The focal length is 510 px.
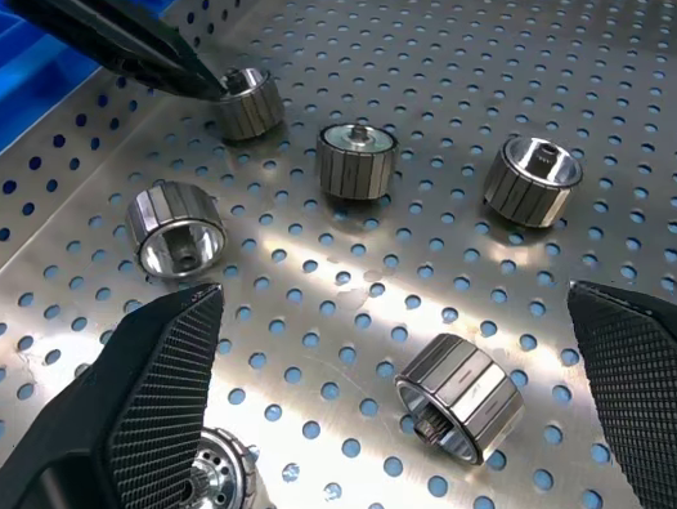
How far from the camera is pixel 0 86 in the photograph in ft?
0.71

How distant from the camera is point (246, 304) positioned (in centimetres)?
22.3

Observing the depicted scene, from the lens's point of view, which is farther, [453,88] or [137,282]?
[453,88]

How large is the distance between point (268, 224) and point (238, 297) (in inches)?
1.64

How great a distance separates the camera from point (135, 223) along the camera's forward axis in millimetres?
208

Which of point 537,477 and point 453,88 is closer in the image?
point 537,477

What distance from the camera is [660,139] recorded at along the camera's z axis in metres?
0.27

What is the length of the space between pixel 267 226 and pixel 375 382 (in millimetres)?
94

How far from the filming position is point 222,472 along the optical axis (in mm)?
165

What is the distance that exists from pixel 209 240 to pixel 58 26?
0.375ft

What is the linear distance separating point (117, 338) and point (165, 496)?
23mm

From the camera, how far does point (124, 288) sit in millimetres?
231

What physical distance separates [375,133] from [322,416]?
0.439 feet

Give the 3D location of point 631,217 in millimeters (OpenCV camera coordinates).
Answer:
(143, -18, 246)

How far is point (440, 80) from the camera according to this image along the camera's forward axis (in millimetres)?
308

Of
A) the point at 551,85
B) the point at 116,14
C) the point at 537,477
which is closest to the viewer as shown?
the point at 537,477

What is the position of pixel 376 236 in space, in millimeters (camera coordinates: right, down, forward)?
(18, -8, 242)

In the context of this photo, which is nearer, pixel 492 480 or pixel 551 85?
pixel 492 480

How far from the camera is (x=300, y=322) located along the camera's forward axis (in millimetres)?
217

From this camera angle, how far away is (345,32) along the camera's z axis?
13.37 inches

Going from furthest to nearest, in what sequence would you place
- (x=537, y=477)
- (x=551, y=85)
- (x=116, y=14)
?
(x=551, y=85) > (x=116, y=14) > (x=537, y=477)

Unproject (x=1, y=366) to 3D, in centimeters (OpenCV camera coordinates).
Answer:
(-14.0, 4.7, 21.0)

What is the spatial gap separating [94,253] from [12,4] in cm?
11.3
